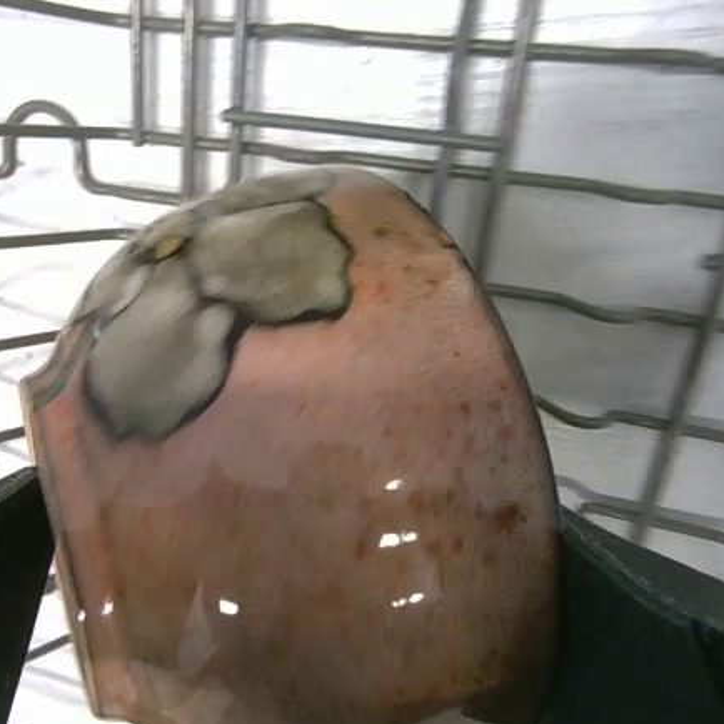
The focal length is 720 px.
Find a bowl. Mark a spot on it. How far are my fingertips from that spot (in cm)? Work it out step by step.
Where the fingertips would meet: pixel (270, 492), depth: about 14.9 cm
Bowl: pixel (311, 501), depth: about 9.7 cm
Ahead = object depth - fingertip depth = 9.7 - 14.9 = -5.2 cm
Right of the fingertips: about 0.7 cm
Down from the fingertips: about -0.5 cm
Straight-line distance = sqrt(ahead^2 + right^2 + down^2) = sqrt((-5.2)^2 + 0.7^2 + (-0.5)^2) = 5.3 cm
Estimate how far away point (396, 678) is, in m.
0.095
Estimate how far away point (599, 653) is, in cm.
9.4
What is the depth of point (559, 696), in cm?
10.7
